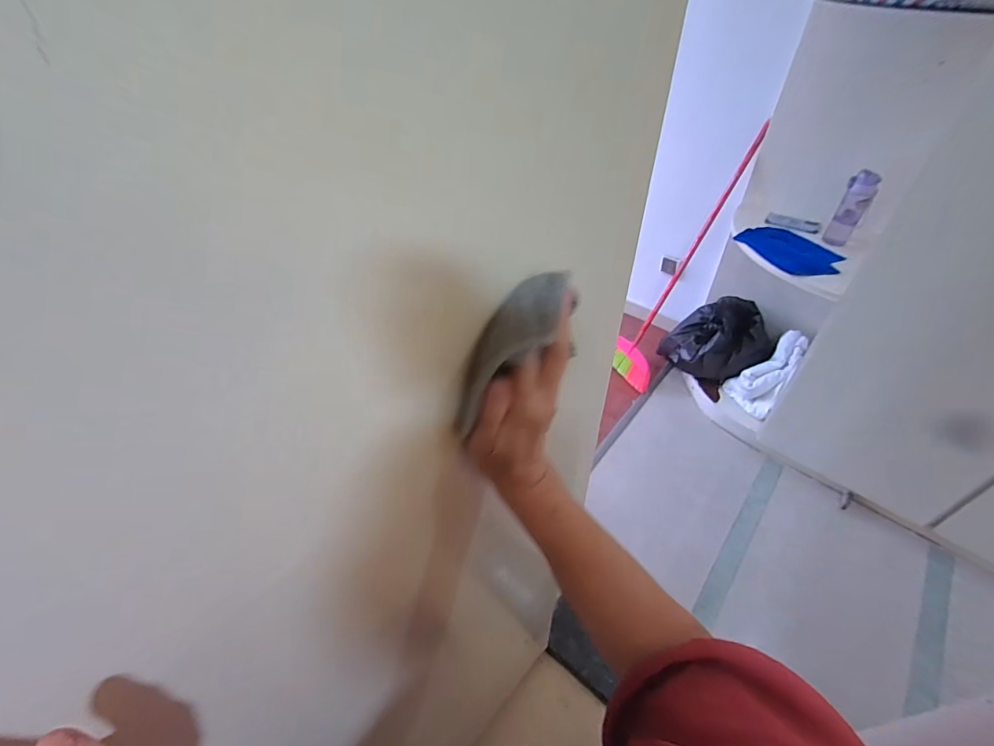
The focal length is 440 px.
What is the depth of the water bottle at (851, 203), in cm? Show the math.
Edges: (871, 170), (833, 246)
True size ≈ 26.6 cm
Size in the image = √((871 − 833)² + (246 − 170)²) = 85 px
Distance from the camera = focal length × true size / size in the image = 440 × 26.6 / 85 = 137.7 cm
